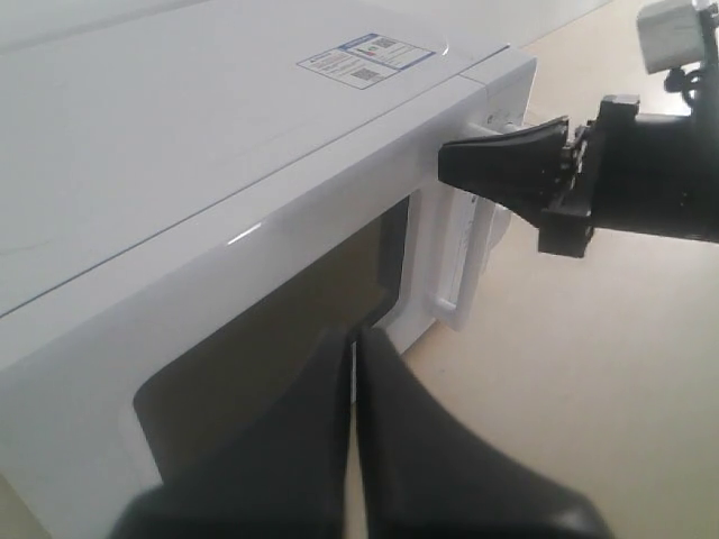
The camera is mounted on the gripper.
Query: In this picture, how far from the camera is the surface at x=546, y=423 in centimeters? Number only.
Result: 42.8
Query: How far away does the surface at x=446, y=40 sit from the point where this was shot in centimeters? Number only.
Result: 39.0
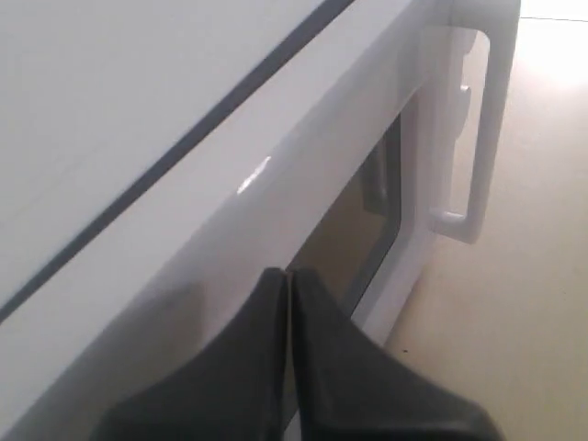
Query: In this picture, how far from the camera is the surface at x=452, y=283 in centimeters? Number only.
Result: 34.7
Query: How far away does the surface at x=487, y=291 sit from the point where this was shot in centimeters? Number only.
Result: 33.3
